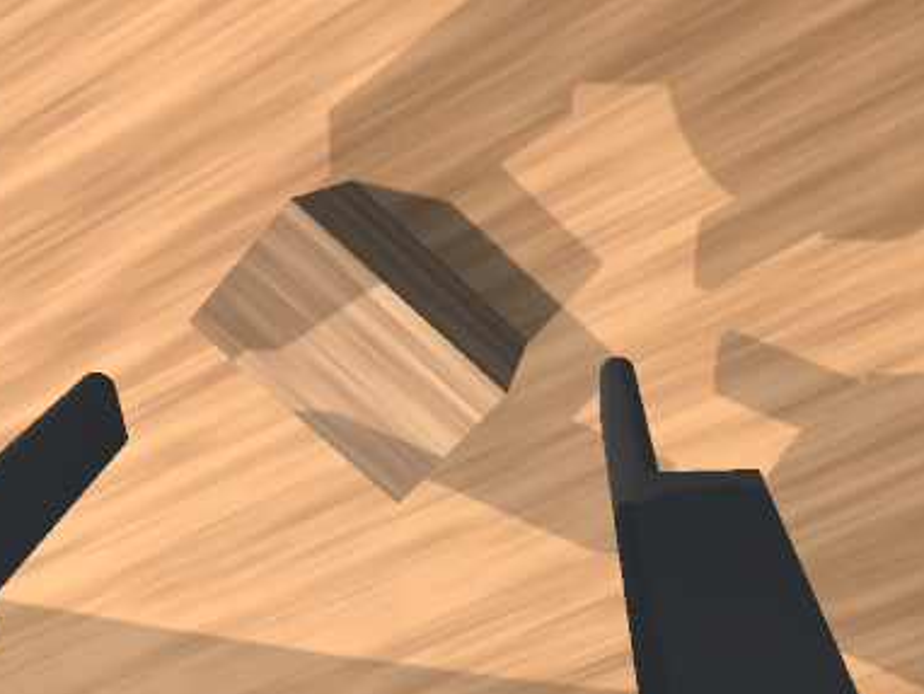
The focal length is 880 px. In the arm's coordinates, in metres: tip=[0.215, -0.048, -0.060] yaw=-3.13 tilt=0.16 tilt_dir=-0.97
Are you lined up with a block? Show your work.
Block: at (364, 334)
Spot straight below the gripper: (371, 389)
Gap right in the picture ≈ 0.000 m
Gap up in the picture ≈ 0.010 m
Picture right, in the arm's axes = (cos(yaw), sin(yaw)) = (cos(-3.13), sin(-3.13)) = (-1.000, -0.012)
Picture up, in the arm's axes = (-sin(yaw), cos(yaw)) = (0.012, -1.000)
Move = gap right × picture right + gap up × picture up = 0.000 × (-1.000, -0.012) + 0.010 × (0.012, -1.000) = (0.000, -0.010) m
Goal = tip + move = (0.215, -0.048) + (0.000, -0.010) = (0.215, -0.058) m
Distance to move = √(0.000² + (-0.010)²) = 0.010 m
Lined up (within 0.02 m)? 0.010 < 0.02, so yes
